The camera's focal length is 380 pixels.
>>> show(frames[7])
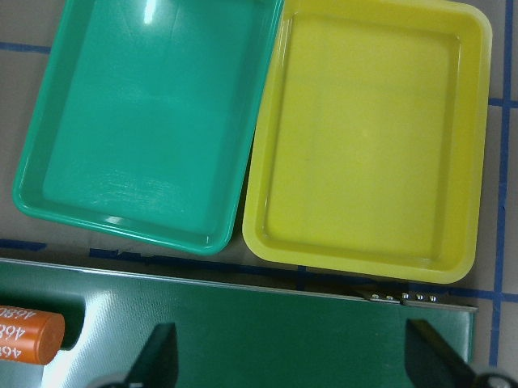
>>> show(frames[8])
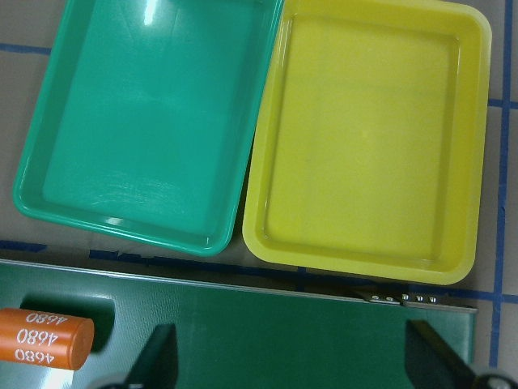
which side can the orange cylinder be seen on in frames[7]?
left

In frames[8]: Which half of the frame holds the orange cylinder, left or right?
left

